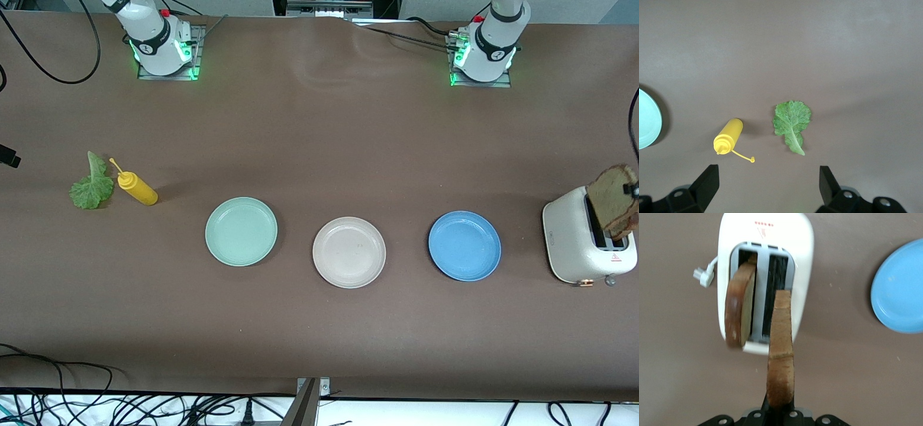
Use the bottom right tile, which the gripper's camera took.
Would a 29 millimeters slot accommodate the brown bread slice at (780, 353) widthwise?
Yes
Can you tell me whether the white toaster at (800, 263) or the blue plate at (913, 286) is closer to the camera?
white toaster
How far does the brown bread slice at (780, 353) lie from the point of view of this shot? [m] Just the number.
0.128
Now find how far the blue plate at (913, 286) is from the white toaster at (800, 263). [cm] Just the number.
29.1
